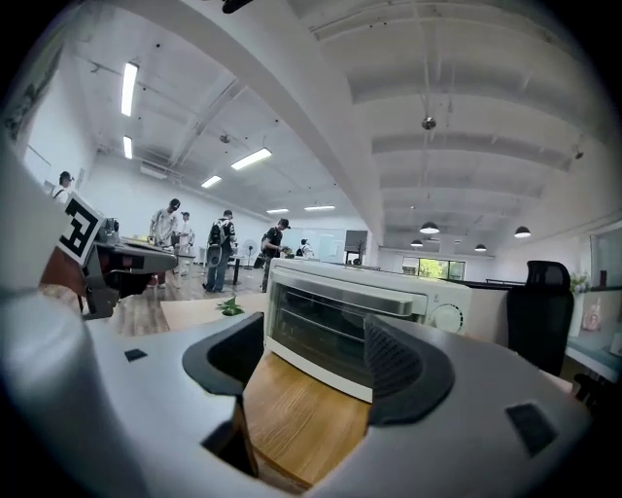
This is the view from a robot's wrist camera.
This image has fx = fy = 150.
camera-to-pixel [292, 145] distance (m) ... 3.0
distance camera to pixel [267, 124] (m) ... 2.4
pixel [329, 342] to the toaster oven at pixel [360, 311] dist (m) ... 0.1
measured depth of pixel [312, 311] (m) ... 0.3
